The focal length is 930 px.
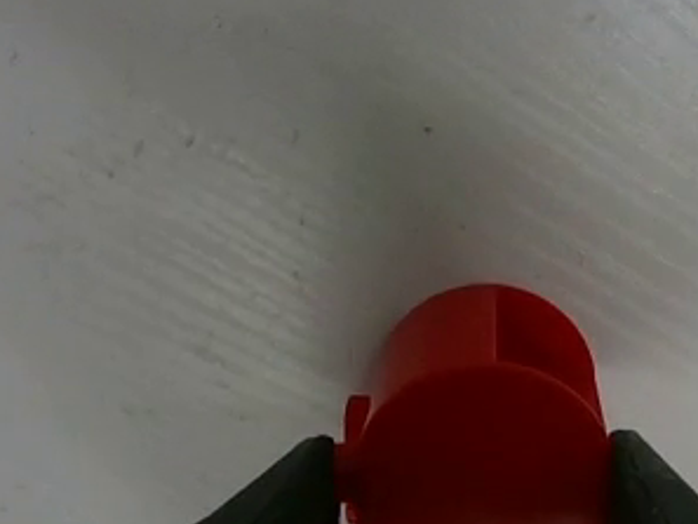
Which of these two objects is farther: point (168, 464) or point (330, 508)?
point (168, 464)

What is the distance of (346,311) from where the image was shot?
0.163 metres

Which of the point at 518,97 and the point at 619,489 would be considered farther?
the point at 518,97

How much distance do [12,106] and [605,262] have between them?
0.098 metres

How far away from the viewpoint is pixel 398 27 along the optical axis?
0.477 feet

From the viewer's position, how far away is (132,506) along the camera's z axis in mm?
183

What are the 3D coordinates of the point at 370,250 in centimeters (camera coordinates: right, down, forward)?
(0.4, -0.2, 15.8)

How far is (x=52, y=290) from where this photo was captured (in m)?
0.169

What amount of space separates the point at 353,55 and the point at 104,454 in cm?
8.8

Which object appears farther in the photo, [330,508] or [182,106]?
[182,106]

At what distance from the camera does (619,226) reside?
0.496 feet

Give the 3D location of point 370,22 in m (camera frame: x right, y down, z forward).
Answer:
(0.004, -0.036, 0.146)

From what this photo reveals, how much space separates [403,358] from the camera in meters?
0.146

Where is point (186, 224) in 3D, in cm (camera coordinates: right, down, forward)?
(-2.6, -0.6, 16.1)

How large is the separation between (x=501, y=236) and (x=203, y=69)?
2.12 inches

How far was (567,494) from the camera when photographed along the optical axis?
0.133 meters

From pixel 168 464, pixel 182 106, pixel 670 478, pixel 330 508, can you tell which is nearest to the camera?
pixel 670 478

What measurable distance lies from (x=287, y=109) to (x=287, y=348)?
42 millimetres

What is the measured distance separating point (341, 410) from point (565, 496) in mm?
50

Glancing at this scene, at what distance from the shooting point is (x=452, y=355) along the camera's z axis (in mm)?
135

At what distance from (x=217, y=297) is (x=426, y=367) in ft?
0.149

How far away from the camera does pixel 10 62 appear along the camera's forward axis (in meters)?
0.156

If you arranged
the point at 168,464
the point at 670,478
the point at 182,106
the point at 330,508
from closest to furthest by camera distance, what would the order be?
the point at 670,478, the point at 330,508, the point at 182,106, the point at 168,464
